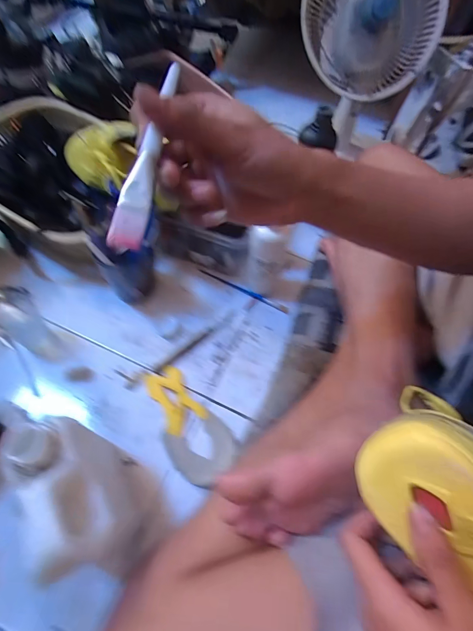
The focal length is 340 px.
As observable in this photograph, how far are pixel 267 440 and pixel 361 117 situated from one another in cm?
74.7

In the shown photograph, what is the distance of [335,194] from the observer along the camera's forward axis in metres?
0.25

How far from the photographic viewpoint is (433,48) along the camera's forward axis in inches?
22.12

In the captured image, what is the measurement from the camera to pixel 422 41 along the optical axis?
1.843 feet

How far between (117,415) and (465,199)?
0.46m

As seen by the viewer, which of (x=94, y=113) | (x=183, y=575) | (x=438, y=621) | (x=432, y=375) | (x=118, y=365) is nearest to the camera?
(x=438, y=621)

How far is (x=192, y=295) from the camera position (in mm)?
550

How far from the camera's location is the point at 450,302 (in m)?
0.43

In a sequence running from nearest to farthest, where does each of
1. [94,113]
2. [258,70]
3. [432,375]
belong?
[432,375] < [94,113] < [258,70]

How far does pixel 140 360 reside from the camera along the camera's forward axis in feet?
1.63

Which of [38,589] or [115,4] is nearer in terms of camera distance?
[38,589]

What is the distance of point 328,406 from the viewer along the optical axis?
38.1cm

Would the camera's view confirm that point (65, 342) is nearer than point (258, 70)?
Yes

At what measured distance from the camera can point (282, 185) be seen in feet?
0.77

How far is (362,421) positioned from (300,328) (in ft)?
0.62

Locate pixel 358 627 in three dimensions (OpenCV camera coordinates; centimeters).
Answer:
(8.8, 22.3, 24.2)

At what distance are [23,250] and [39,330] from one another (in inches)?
5.54

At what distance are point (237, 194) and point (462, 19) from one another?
0.82m

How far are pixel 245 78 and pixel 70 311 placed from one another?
0.78 metres

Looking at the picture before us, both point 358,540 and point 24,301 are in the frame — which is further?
point 24,301

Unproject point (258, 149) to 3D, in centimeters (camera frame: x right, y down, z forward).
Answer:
(1.4, -10.5, 21.3)

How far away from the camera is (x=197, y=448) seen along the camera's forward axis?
0.44 m

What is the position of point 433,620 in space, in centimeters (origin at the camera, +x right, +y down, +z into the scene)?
(11.2, 17.4, 19.3)
